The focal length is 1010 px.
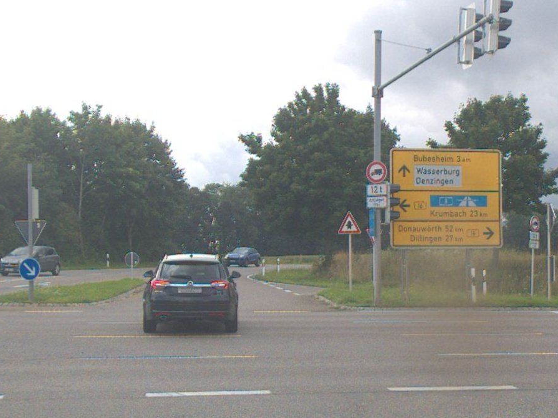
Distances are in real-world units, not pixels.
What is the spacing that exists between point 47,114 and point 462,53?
63308mm

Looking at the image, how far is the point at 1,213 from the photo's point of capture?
70.6 m

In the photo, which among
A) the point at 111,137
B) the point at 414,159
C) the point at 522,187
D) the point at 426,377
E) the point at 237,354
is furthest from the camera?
the point at 111,137

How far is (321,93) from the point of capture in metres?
60.7

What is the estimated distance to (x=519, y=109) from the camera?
151 ft

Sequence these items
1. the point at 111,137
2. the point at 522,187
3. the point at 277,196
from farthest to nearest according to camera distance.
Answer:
the point at 111,137, the point at 277,196, the point at 522,187

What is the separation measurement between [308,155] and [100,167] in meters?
26.1

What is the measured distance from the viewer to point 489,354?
1545 cm

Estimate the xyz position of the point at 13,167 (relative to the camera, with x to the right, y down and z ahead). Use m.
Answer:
(-16.67, -2.45, 64.75)

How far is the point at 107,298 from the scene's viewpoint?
30286 millimetres

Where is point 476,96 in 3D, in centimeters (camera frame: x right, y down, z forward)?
(924, -498, 4686)

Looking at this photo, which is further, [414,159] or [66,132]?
[66,132]

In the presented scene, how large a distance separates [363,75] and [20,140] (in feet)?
138

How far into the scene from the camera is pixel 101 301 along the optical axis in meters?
29.2

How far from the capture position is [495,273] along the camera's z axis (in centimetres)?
4614

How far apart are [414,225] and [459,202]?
153cm

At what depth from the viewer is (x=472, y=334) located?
18.9 metres

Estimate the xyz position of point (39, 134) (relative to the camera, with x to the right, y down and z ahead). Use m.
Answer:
(-18.62, -5.49, 80.39)

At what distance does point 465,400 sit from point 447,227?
19231 millimetres

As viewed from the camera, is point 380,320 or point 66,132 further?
point 66,132

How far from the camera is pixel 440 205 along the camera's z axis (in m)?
29.8

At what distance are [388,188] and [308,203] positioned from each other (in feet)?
98.3

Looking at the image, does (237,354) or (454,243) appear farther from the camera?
(454,243)
